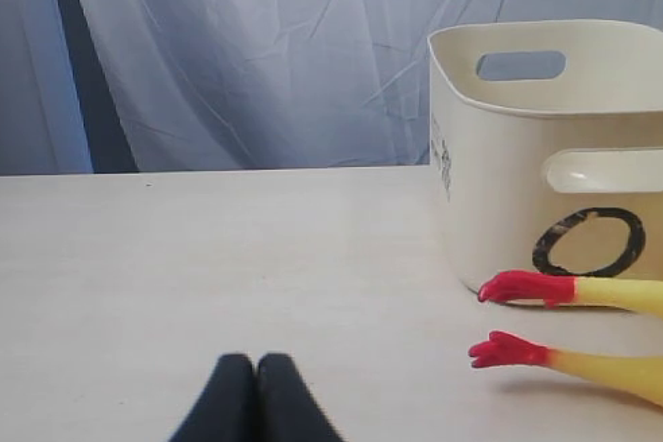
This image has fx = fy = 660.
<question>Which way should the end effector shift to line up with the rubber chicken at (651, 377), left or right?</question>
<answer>Right</answer>
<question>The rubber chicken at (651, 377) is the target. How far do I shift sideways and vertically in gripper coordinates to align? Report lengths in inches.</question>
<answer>Right by 8.2 inches; down by 5.0 inches</answer>
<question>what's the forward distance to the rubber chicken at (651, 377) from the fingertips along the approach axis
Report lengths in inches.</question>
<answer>Approx. 7.8 inches</answer>
